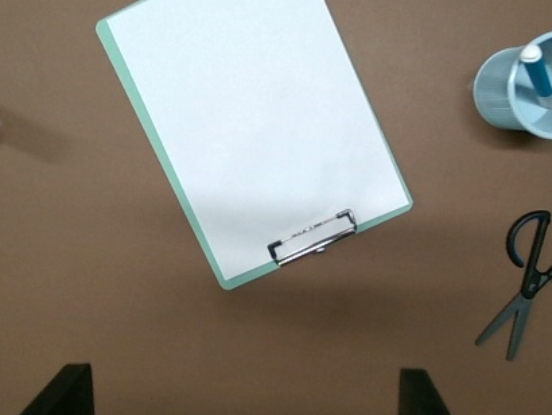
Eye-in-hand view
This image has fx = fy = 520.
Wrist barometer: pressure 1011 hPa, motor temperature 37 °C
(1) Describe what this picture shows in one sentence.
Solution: A clipboard with blank white paper lies on a brown surface, with black-handled scissors and a light-blue cup holding a blue marker to its right, and two dark gripper fingers at the bottom edge.
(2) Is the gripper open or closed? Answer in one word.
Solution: Open
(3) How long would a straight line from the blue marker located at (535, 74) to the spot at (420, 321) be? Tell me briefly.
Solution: My estimate is 27.3 cm.
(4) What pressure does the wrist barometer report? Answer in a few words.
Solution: 1011 hPa
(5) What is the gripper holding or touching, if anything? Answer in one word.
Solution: Nothing
